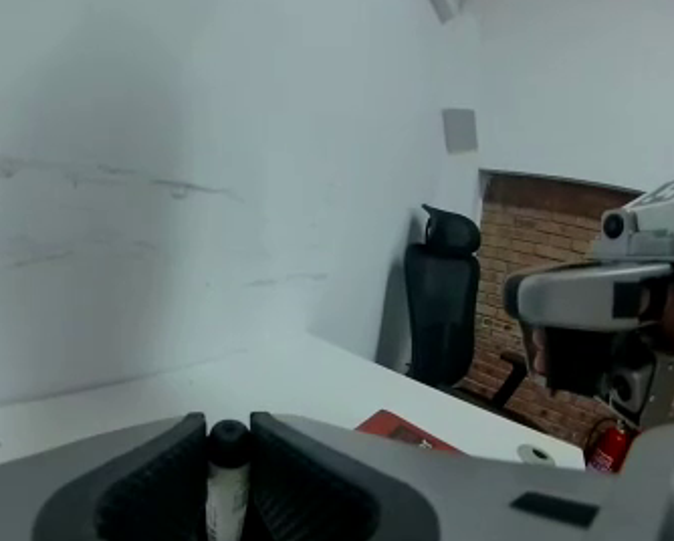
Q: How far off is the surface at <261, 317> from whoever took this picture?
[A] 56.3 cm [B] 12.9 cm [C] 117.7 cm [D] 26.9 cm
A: A
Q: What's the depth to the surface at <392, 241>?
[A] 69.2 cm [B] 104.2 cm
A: B
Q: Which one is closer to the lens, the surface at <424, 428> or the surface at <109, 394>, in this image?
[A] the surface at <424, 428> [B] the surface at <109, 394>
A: B
